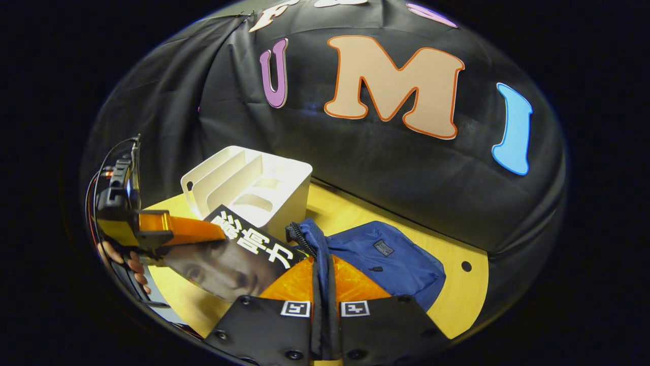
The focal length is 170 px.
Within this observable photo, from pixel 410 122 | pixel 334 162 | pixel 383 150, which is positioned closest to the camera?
pixel 410 122

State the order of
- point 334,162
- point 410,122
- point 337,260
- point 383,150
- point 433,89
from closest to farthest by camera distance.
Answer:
point 337,260 → point 433,89 → point 410,122 → point 383,150 → point 334,162

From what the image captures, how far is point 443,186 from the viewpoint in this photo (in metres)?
0.387

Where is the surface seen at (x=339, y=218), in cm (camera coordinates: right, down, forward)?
(4.6, 11.9, 53.0)

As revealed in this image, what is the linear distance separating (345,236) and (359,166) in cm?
26.1

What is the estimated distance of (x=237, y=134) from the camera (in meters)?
0.808

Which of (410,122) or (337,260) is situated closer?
(337,260)

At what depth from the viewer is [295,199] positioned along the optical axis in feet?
1.213

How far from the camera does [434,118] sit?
0.304 meters

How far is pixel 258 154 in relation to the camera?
1.643 ft

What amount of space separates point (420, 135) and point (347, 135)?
0.734ft

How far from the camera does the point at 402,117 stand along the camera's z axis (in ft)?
1.147

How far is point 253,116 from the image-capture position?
0.694 m

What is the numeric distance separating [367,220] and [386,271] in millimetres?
251

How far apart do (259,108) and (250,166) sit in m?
0.408

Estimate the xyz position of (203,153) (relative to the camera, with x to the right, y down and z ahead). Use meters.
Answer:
(-0.835, -0.260, 0.856)

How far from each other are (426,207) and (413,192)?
7.7cm

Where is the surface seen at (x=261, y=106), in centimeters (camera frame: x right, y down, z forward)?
(-29.9, -42.9, 63.1)

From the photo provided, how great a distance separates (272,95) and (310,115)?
207mm

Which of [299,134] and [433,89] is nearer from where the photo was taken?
[433,89]

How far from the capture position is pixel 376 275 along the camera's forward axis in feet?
0.959

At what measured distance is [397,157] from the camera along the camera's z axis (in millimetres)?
430

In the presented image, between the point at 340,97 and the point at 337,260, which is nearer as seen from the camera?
the point at 337,260
